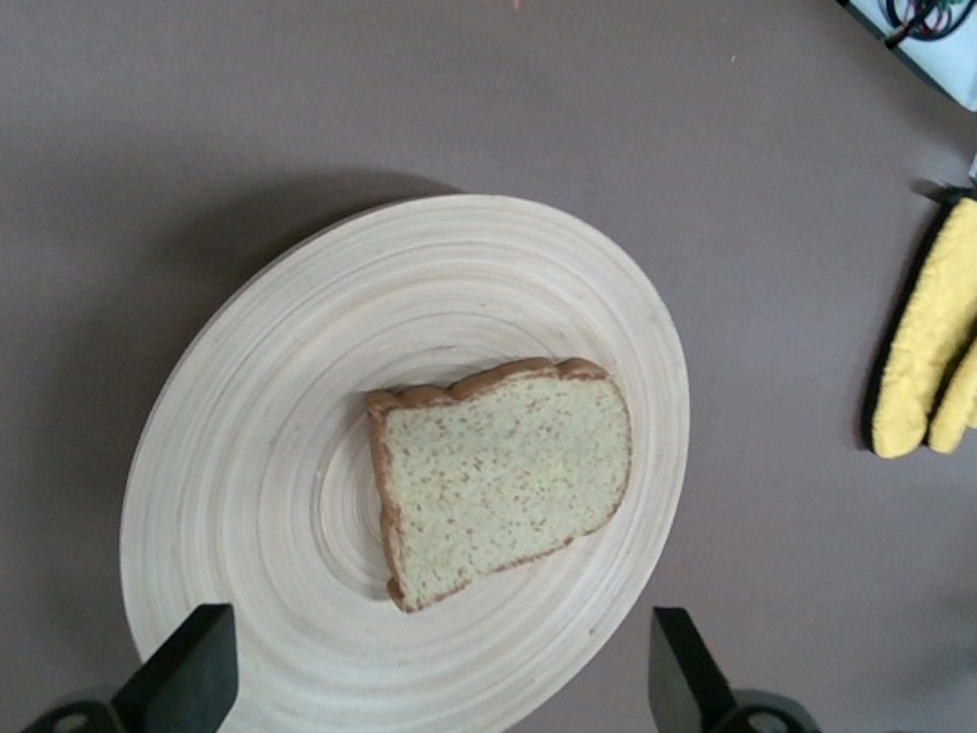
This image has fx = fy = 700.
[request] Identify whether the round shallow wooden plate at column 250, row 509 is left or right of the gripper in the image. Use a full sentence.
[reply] In this image, the round shallow wooden plate at column 250, row 509 sits on the gripper's left.
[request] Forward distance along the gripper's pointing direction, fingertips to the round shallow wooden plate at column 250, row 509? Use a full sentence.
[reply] The forward offset of the round shallow wooden plate at column 250, row 509 from the gripper's fingertips along the gripper's pointing direction is 144 mm.
